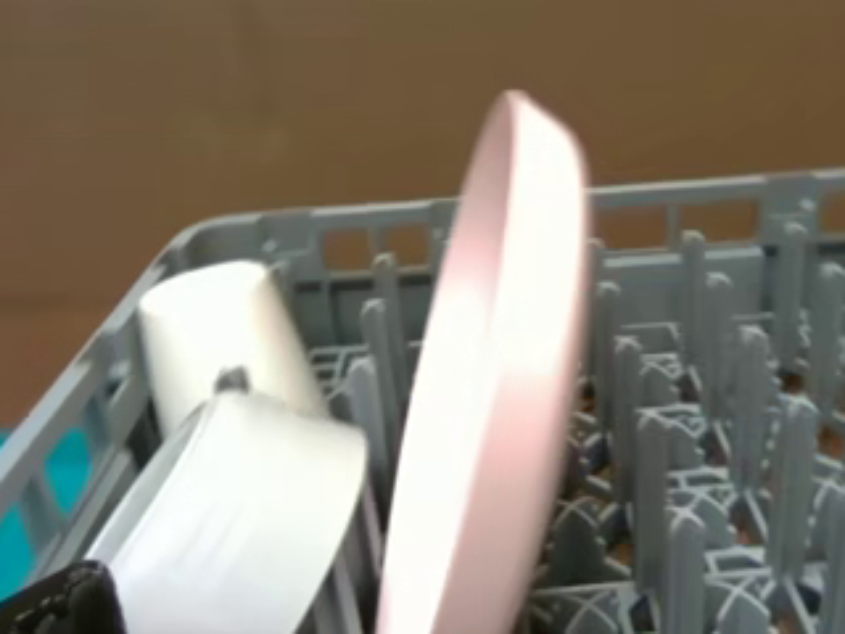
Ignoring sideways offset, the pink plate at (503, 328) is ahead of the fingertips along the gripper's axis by 0.087 metres.
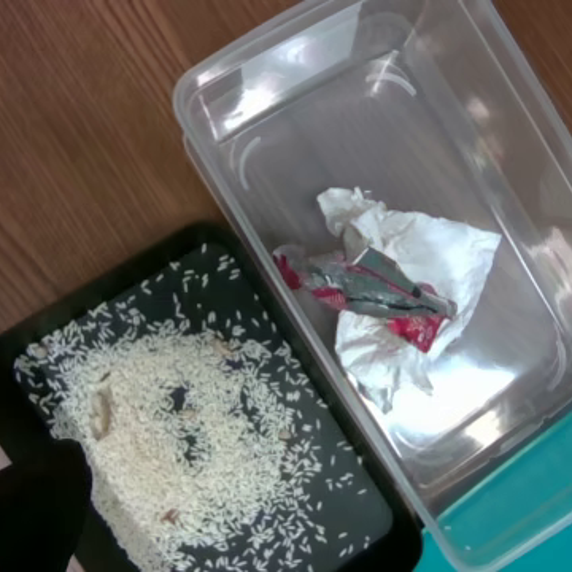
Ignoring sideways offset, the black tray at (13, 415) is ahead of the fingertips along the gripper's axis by 0.195 metres.
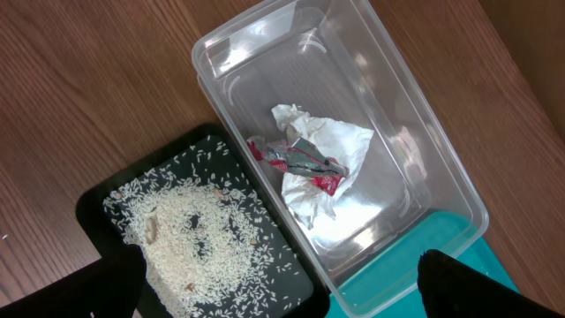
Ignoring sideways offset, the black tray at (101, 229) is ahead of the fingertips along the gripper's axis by 0.195 metres.
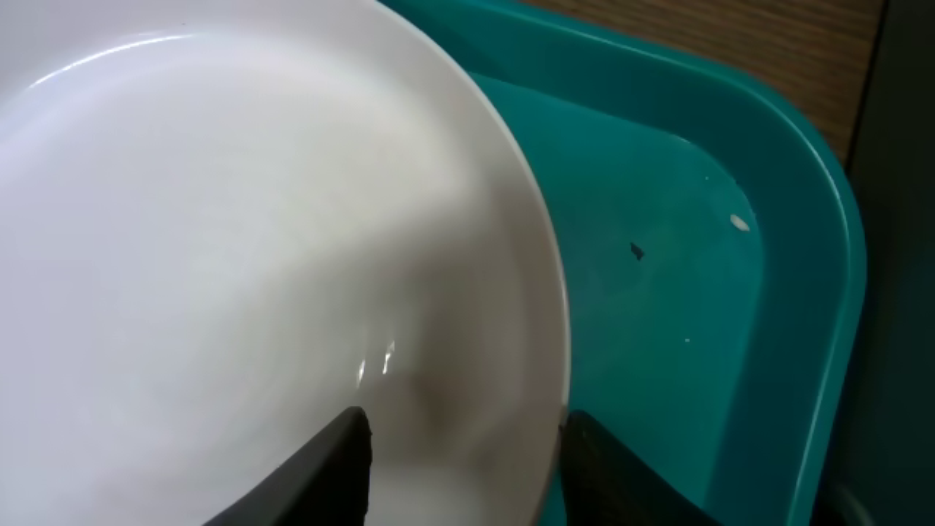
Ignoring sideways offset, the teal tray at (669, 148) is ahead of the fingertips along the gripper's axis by 0.059 metres.
